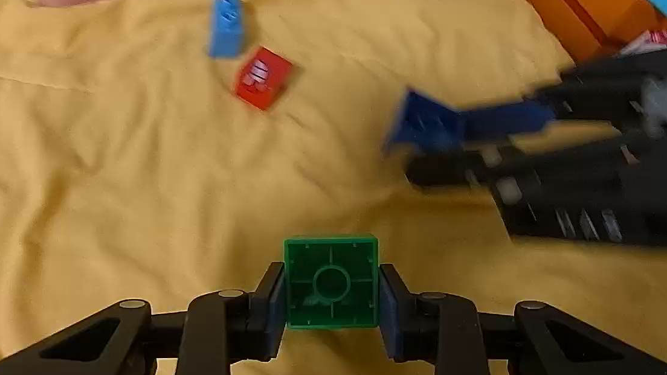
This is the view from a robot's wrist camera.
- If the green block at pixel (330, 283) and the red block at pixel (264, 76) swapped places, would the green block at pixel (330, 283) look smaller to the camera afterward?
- yes
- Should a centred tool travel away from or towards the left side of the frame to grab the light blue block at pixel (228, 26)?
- towards
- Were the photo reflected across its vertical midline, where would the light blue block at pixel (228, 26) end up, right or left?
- right
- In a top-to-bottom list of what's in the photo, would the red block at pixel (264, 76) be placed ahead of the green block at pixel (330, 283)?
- yes
